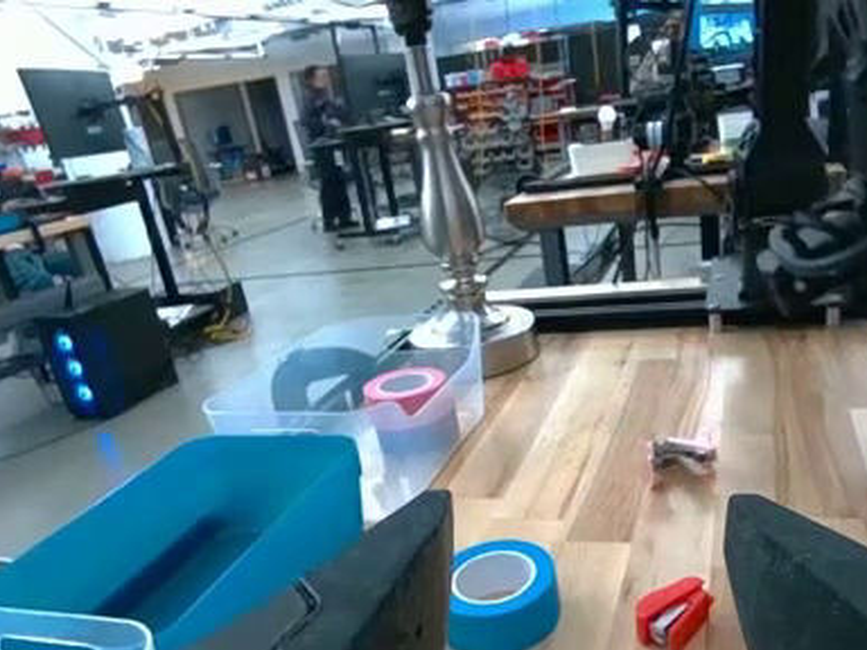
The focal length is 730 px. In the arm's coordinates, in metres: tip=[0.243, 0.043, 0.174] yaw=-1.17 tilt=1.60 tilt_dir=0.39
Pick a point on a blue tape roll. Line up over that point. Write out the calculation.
Blue tape roll: at (504, 617)
Spot straight below the gripper: below the picture
Error right in the picture ≈ -0.040 m
Error up in the picture ≈ 0.200 m
Picture right, in the arm's axes = (cos(yaw), sin(yaw)) = (cos(-1.17), sin(-1.17)) = (0.390, -0.921)
Picture up, in the arm's axes = (-sin(yaw), cos(yaw)) = (0.921, 0.390)
Move = error right * picture right + error up * picture up = -0.040 * (0.390, -0.921) + 0.200 * (0.921, 0.390) = (0.169, 0.115) m
New position = tip + move = (0.243, 0.043) + (0.169, 0.115) = (0.412, 0.158) m
Length of the move = sqrt(0.169^2 + 0.115^2) = 0.204 m
Lined up before moving (within 0.02 m)? 0.204 >= 0.02, so no
